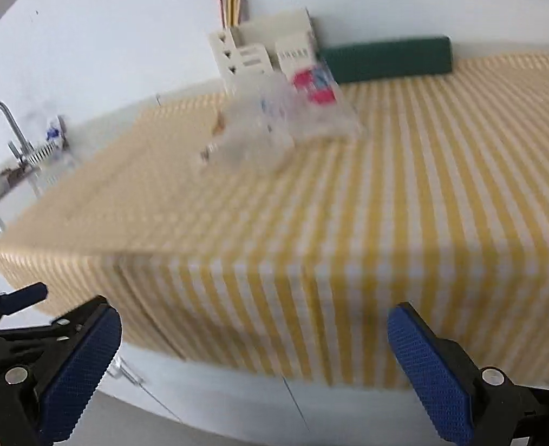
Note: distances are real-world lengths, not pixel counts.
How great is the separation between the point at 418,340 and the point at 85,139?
119.1 cm

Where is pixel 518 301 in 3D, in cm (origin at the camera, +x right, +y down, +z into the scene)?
(18.3, 5.9, 19.6)

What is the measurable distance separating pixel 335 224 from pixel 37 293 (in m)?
0.282

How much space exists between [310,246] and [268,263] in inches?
1.35

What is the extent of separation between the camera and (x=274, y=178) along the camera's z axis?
35.7 centimetres

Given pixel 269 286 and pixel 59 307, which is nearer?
pixel 269 286

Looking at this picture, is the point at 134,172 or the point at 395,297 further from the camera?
the point at 134,172

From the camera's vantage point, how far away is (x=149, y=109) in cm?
84.8

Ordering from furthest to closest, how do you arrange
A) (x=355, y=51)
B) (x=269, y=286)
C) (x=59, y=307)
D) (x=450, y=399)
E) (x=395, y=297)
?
(x=355, y=51), (x=59, y=307), (x=269, y=286), (x=395, y=297), (x=450, y=399)

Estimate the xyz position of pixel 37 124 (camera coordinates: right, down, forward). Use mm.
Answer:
(-932, -385, 1032)

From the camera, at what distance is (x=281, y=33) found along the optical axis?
23.90 inches

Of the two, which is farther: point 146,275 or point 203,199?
point 203,199

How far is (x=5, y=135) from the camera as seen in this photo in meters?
1.129

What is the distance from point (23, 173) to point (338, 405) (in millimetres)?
1315

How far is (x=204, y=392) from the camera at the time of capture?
56.2cm

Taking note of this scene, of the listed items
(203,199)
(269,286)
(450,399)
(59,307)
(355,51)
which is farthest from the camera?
(355,51)

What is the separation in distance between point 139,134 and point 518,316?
791mm

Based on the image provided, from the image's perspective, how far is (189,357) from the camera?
0.390 metres

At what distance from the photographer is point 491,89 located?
433mm

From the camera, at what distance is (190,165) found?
0.457m

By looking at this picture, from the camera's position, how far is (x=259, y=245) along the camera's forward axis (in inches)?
10.55

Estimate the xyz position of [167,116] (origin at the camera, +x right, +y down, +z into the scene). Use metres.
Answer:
(-0.272, -0.273, 0.796)

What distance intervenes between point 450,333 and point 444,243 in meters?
0.080
